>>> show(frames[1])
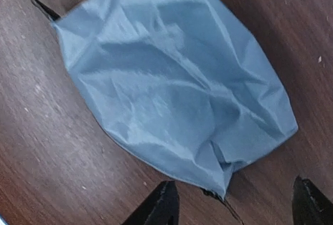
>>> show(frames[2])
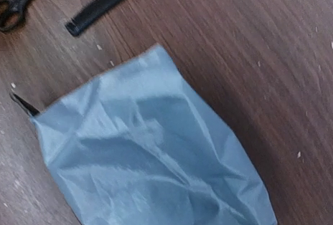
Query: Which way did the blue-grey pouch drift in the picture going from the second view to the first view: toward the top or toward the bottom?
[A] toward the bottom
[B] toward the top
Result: B
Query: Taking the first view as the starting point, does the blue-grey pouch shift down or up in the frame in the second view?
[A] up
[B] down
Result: B
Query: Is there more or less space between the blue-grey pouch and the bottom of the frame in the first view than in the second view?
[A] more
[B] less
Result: A
